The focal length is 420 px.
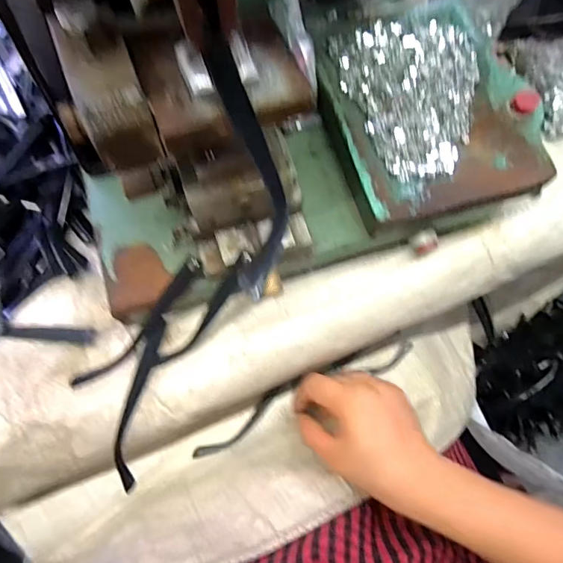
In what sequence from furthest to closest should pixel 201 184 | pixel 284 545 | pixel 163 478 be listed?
pixel 163 478
pixel 284 545
pixel 201 184

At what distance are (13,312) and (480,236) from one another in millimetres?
418

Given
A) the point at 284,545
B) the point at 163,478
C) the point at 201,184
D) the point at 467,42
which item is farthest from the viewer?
the point at 163,478

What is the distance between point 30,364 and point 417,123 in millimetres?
373

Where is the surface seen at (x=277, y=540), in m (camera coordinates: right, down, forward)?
(-0.003, 0.199, 0.327)

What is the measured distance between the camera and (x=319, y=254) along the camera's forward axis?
0.345 m

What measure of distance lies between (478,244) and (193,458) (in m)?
0.353

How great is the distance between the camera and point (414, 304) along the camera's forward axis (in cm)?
38.6

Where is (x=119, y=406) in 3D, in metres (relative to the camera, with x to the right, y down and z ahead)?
(-0.129, 0.099, 0.337)

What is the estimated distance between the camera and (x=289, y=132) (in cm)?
37.0

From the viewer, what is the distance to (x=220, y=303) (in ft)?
1.063

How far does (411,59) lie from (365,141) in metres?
0.097

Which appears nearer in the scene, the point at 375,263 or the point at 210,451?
the point at 375,263

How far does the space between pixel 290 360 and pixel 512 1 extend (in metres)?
0.422

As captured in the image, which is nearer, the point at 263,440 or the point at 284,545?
the point at 284,545

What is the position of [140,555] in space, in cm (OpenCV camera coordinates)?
(-11.2, 21.8, 34.0)

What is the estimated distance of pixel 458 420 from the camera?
1.545 feet

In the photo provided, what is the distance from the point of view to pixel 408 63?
1.195 feet

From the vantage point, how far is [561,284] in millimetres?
654

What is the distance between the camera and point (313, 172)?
36.4cm

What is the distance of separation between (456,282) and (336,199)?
14.0cm

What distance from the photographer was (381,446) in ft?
1.085

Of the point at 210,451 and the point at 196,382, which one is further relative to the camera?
the point at 210,451
